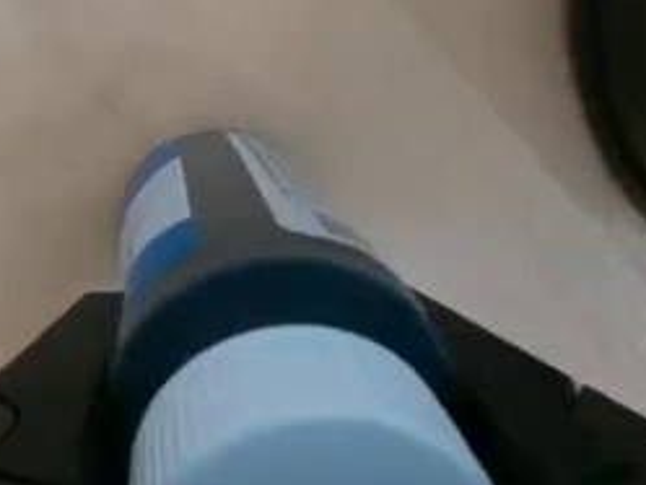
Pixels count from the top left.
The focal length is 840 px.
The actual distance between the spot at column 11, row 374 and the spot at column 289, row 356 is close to 3 centimeters.
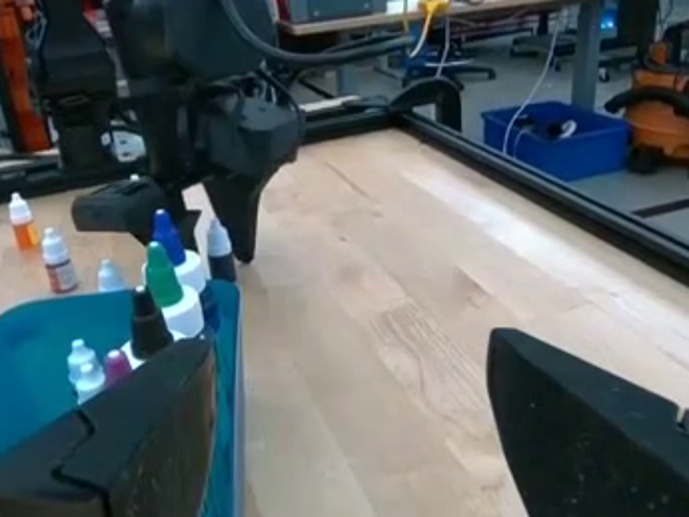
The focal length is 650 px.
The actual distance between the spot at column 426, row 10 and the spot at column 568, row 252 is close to 205 centimeters.
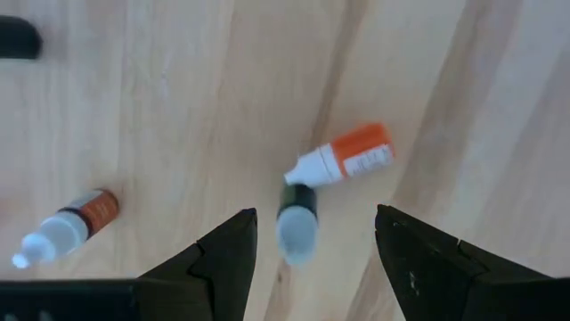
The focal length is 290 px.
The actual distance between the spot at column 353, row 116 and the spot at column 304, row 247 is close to 7 centimeters.
